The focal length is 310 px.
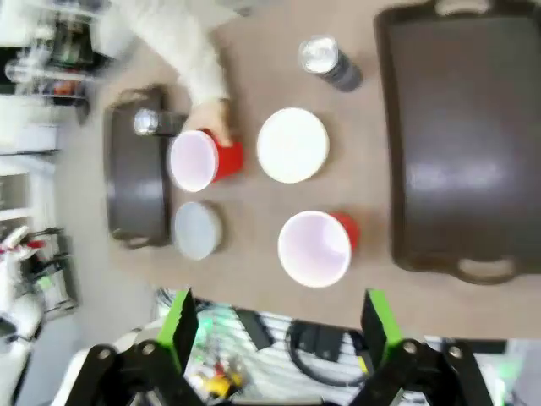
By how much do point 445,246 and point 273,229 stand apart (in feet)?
0.954

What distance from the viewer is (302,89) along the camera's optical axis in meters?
0.480

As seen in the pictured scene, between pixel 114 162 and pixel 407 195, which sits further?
pixel 114 162

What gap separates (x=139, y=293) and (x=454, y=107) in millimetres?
2613

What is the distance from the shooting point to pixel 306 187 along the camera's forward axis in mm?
497

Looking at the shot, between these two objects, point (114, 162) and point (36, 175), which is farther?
point (36, 175)

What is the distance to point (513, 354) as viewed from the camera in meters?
0.424

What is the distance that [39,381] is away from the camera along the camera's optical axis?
2.853m

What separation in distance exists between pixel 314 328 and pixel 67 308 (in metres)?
4.250

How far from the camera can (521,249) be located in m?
0.322

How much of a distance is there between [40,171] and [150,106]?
3.866 meters

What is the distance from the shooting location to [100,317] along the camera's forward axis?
2985 millimetres

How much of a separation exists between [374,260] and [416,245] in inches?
2.78

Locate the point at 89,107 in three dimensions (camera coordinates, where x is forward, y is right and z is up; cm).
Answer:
(269.1, -190.8, 106.1)

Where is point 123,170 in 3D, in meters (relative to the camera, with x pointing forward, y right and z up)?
(0.782, -0.411, 0.108)

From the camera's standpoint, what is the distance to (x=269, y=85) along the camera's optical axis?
51.4 centimetres

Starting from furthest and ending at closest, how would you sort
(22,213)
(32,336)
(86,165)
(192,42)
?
1. (22,213)
2. (86,165)
3. (32,336)
4. (192,42)

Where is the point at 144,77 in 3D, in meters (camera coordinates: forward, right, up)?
(0.712, -0.337, 0.349)

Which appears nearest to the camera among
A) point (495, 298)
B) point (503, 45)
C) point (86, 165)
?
point (503, 45)

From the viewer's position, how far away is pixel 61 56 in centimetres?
208.8

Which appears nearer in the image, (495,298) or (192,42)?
(495,298)

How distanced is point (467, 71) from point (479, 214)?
20.0cm

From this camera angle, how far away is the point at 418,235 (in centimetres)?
40.6
